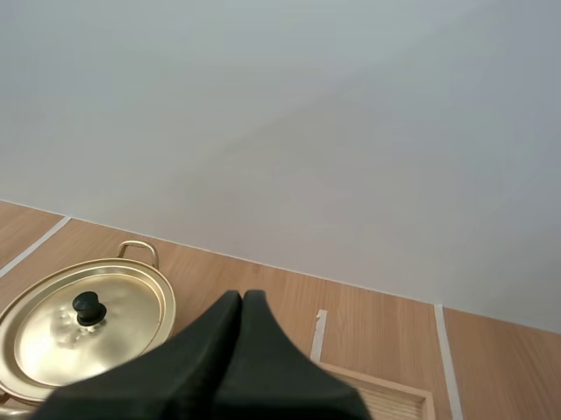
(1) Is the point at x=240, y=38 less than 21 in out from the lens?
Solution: Yes
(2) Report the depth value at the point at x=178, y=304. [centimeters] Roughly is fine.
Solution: Roughly 46 cm
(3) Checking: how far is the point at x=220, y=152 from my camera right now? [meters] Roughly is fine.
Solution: Roughly 0.44 m
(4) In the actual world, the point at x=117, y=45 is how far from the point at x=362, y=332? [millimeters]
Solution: Roughly 461 mm
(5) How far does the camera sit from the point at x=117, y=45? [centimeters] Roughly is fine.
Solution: Roughly 38 cm
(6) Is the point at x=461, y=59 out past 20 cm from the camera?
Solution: Yes
